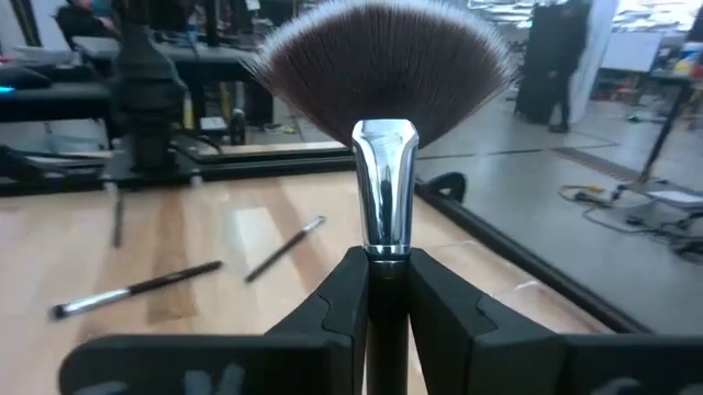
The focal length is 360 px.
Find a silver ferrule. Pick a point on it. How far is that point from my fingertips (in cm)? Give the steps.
Where the fingertips would meet: at (387, 259), depth ≈ 10.9 cm
Silver ferrule: at (385, 137), depth ≈ 9.5 cm
Forward = object depth - fingertip depth = 9.5 - 10.9 = -1.4 cm
Right of the fingertips ≈ -0.2 cm
Down from the fingertips ≈ -3.5 cm
Straight-line distance = √(forward² + right² + down²) = √((-1.4)² + (-0.2)² + (-3.5)²) = 3.8 cm
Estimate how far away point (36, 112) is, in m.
0.709
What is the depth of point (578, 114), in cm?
470.3
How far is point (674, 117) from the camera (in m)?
2.582
